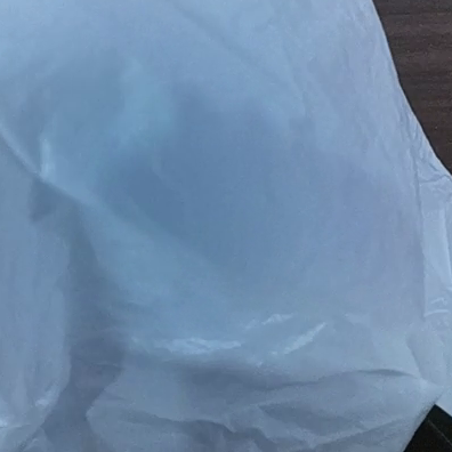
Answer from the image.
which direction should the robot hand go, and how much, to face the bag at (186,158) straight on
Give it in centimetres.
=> left by 1, up by 4
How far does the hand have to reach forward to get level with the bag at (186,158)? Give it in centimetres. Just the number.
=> 10
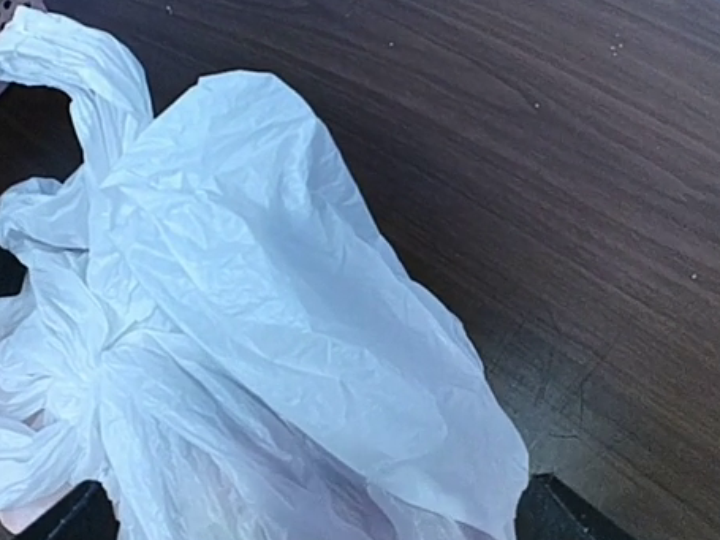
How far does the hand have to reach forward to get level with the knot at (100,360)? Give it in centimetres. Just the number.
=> 7
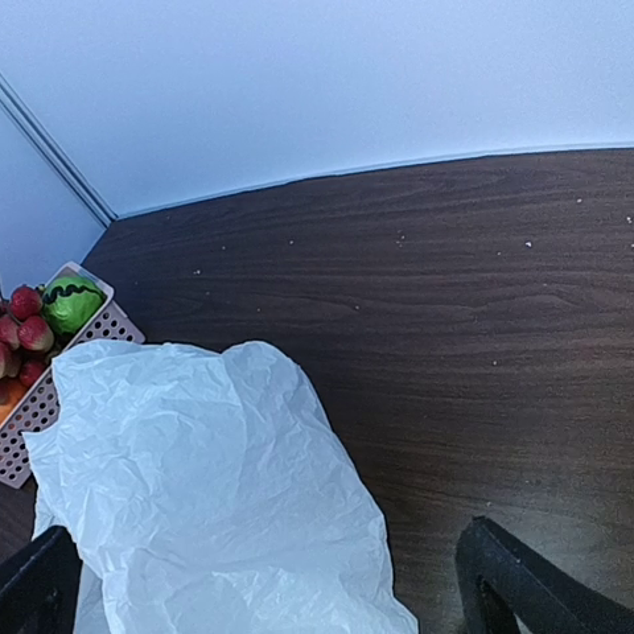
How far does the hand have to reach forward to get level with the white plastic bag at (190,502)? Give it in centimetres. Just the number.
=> 8
